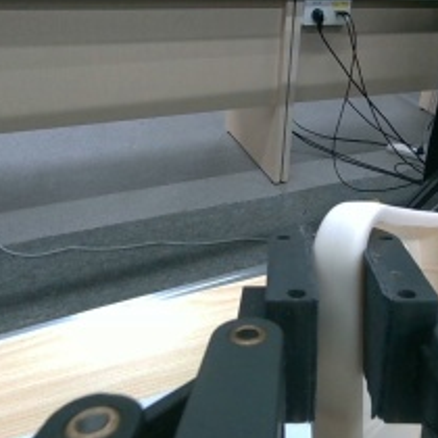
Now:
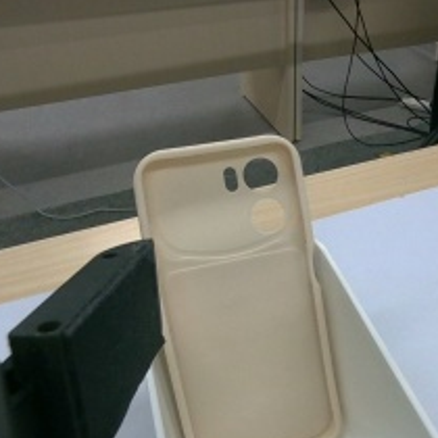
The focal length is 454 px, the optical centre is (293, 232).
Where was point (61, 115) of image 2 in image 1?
[32, 141]
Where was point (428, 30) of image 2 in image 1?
[420, 78]
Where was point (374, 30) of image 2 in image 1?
[369, 75]
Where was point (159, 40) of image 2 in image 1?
[147, 72]
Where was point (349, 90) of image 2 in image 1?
[339, 133]
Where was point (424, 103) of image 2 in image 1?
[414, 149]
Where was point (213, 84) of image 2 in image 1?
[197, 117]
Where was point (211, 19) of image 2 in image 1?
[203, 54]
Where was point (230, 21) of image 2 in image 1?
[223, 58]
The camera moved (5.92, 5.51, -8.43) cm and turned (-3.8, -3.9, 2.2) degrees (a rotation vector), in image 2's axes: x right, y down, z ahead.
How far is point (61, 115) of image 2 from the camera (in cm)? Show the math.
Same point in image 1: (32, 141)
Lens distortion: small
With the camera's turn undone = (32, 141) rotated by (3.8, 3.9, -2.2) degrees = (64, 122)
Parallax in y = 122 - 115 = 7 px, too small to triangulate
Depth: about 212.5 cm
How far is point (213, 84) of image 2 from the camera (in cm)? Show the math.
Same point in image 1: (197, 117)
Lens distortion: small
With the camera's turn undone = (197, 117) rotated by (3.8, 3.9, -2.2) degrees = (222, 89)
Parallax in x = 222 - 213 = 9 px, too small to triangulate
Depth: about 237.6 cm
